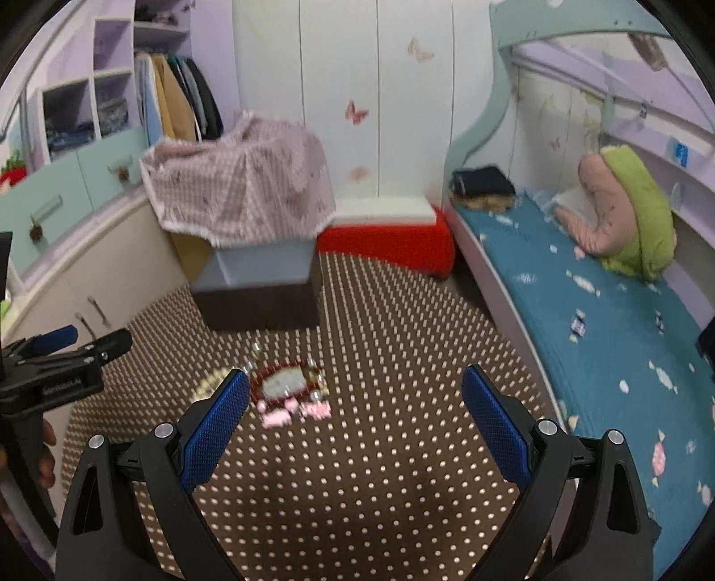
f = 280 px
depth diff the surface at (x=408, y=348) - the surface at (x=402, y=503): 12 cm.
straight-line distance the surface at (x=324, y=161) to the surface at (x=188, y=145): 70 cm.
camera range to the surface at (x=324, y=161): 131 cm.
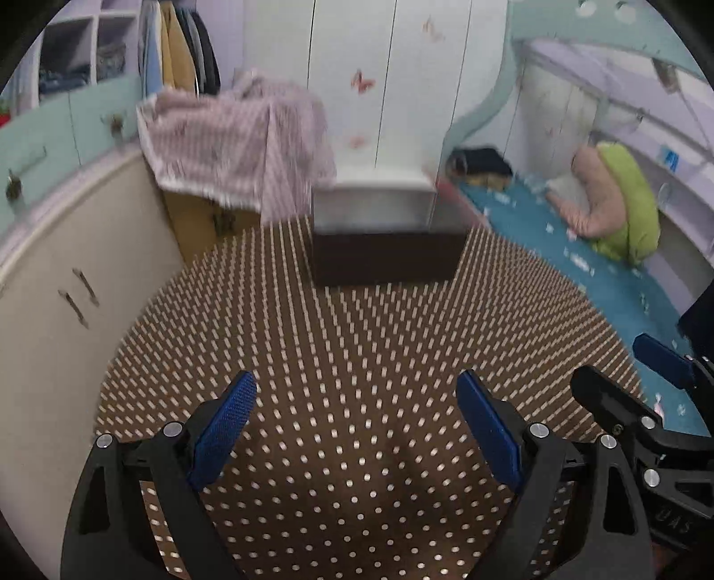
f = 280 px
depth diff the surface at (x=230, y=97) - the surface at (x=206, y=279): 65 cm.
straight-line distance the surface at (x=416, y=524) to the surface at (x=376, y=288): 21 cm.
camera range to the surface at (x=276, y=378): 19 cm.
